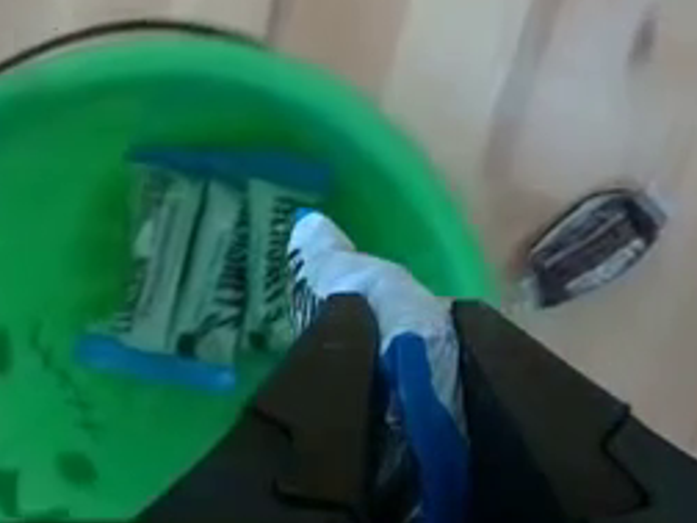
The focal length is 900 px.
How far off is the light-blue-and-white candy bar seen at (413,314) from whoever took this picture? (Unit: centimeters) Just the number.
10.7

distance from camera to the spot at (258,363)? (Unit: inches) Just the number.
13.6

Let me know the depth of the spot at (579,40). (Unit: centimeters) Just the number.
34.3

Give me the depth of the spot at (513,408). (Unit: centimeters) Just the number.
7.9

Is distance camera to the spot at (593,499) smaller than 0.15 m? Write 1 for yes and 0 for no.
1

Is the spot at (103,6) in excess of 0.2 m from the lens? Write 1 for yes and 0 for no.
1

